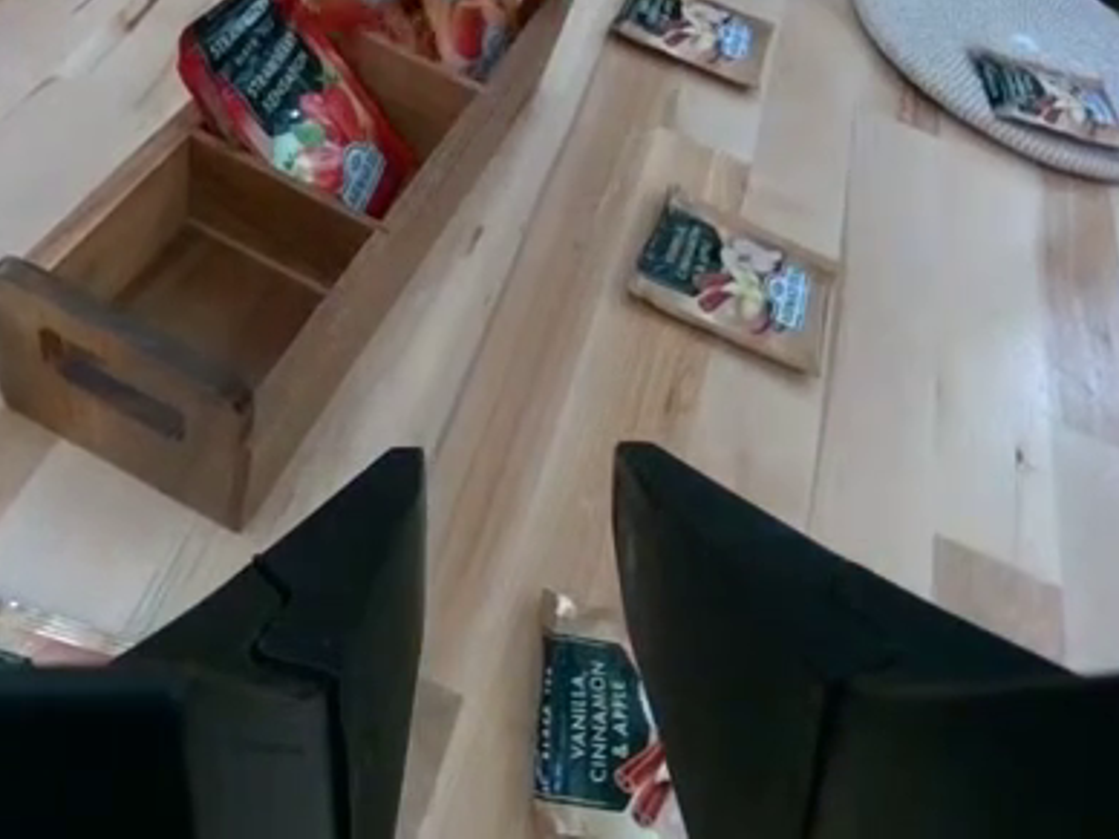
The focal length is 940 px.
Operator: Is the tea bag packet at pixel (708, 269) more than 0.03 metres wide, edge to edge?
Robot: yes
